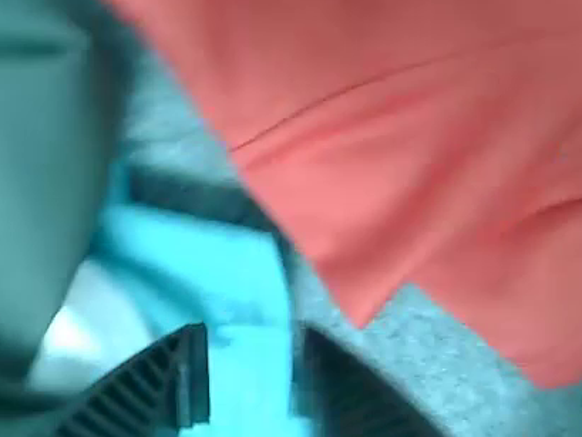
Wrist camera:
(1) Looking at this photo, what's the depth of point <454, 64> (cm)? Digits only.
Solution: 20.8
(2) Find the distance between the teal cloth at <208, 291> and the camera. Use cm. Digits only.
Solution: 20.4
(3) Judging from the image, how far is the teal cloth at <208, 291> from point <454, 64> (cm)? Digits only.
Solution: 10.6
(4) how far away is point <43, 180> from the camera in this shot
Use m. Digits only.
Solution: 0.163
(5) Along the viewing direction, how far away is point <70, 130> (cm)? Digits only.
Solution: 16.7
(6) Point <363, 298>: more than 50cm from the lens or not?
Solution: no
